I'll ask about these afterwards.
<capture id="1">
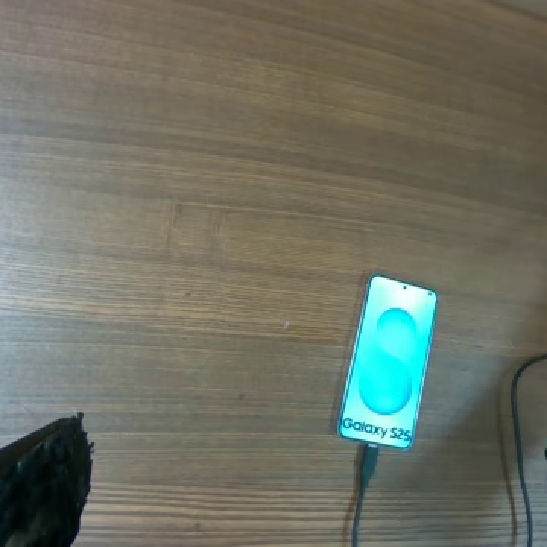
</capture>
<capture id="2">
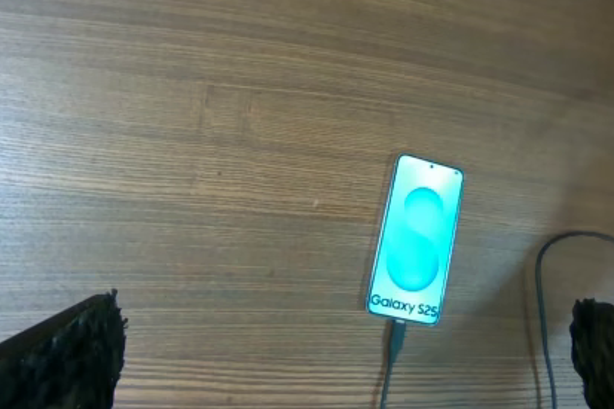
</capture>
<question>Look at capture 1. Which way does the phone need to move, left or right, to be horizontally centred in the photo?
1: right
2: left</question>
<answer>2: left</answer>
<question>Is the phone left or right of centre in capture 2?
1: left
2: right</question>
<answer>2: right</answer>
